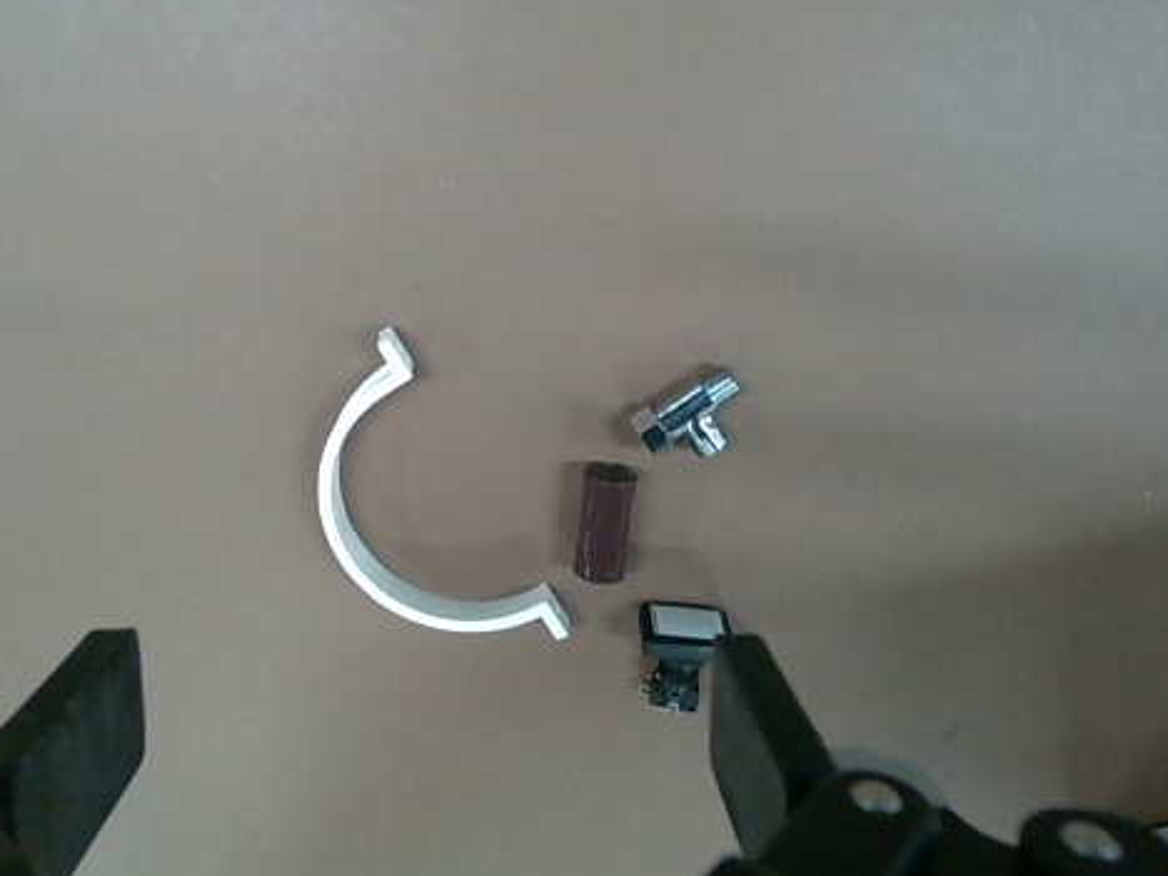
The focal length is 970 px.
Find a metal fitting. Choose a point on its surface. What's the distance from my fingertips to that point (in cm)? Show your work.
Where the fingertips would meet: at (426, 688), depth ≈ 16.4 cm
Metal fitting: at (687, 418), depth ≈ 51.5 cm
Forward = object depth - fingertip depth = 51.5 - 16.4 = 35.1 cm
Right of the fingertips ≈ 11.7 cm
Down from the fingertips ≈ -1.2 cm
Straight-line distance = √(forward² + right² + down²) = √(35.1² + 11.7² + (-1.2)²) = 37.0 cm
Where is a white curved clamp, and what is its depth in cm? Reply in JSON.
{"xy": [442, 612], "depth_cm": 54.8}
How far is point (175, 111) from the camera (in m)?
0.510
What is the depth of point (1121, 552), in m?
0.542
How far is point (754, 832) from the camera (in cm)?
12.9
